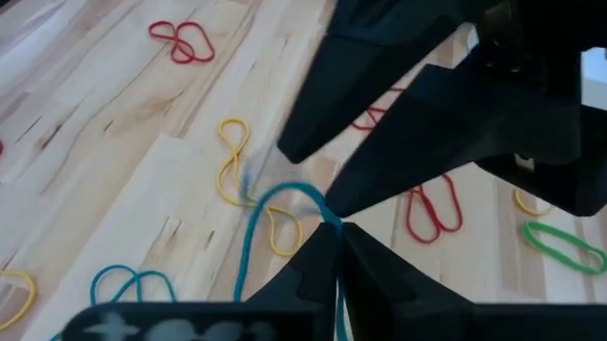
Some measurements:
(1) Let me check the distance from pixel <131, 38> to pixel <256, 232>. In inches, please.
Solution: 10.2 inches
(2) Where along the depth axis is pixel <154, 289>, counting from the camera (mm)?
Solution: 235 millimeters
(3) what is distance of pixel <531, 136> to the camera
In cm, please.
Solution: 10.4 centimeters
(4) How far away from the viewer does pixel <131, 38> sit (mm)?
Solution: 366 millimeters
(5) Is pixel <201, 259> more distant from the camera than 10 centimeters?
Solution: yes
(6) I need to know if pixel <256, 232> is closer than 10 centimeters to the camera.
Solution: no
